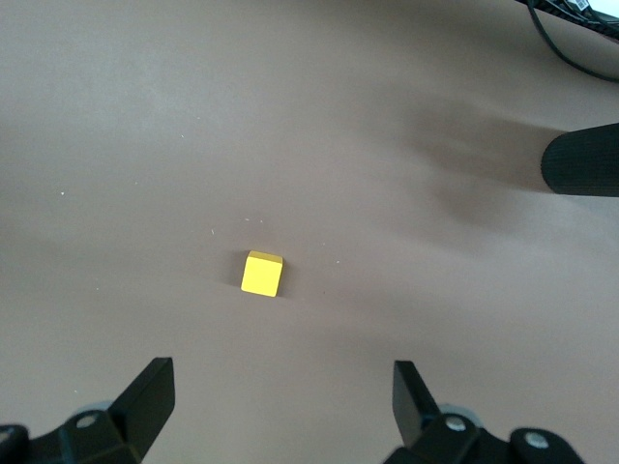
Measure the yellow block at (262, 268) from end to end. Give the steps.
Real size ≈ 5.7 cm
Edge pixels: (258, 293), (266, 253)
Size in pixels = √((266 - 258)² + (293 - 253)²) = 41 px
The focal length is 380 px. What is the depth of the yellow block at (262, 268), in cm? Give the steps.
Depth = focal length · real size / size in pixels = 380 · 5.7 / 41 = 52.8 cm
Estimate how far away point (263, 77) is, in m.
0.53
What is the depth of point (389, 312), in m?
0.59
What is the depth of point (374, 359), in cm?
59.9
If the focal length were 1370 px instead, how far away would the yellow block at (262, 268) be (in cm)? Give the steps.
Depth = focal length · real size / size in pixels = 1370 · 5.7 / 41 = 190.5 cm
